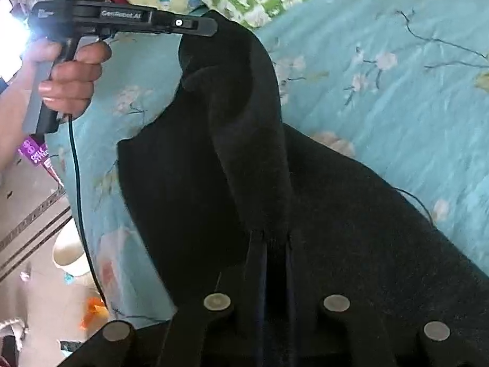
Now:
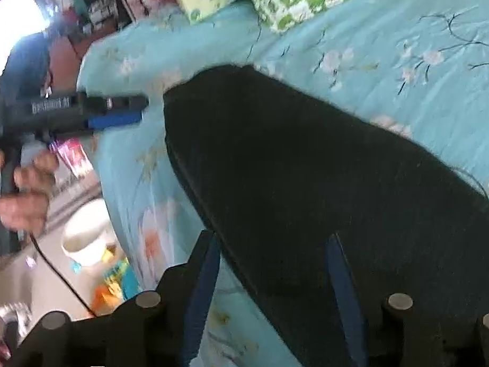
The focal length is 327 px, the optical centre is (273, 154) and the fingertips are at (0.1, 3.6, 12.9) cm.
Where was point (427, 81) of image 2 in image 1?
[377, 88]
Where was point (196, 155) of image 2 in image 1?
[140, 183]
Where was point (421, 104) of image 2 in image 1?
[368, 116]
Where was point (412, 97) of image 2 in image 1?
[360, 108]
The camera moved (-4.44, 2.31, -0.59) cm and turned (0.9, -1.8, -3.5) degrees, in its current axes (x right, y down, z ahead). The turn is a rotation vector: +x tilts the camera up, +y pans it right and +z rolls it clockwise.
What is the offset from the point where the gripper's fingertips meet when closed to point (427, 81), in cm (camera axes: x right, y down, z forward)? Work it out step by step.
Same point in image 1: (377, 88)
Lens distortion: too large to triangulate
Depth ≈ 30.0 cm
Right of the camera ≈ 15.7 cm
Down from the camera ≈ -7.4 cm
From the fingertips = (right, down, depth) − fingertips = (15.7, -7.4, 30.0) − (0.1, 3.6, 12.9) = (15.6, -11.0, 17.1) cm
Between the fingers? no
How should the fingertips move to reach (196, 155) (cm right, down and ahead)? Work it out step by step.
Same point in image 1: (140, 183)
Lens distortion: too large to triangulate
Depth ≈ 29.3 cm
Right of the camera = (x − centre x) × depth ÷ focal length = (196 − 273) × 29.3 ÷ 327 = -6.9 cm
Down from the camera = (y − centre y) × depth ÷ focal length = (155 − 154) × 29.3 ÷ 327 = 0.1 cm
From the fingertips = (right, down, depth) − fingertips = (-6.9, 0.1, 29.3) − (0.1, 3.6, 12.9) = (-7.0, -3.5, 16.4) cm
Between the fingers? no
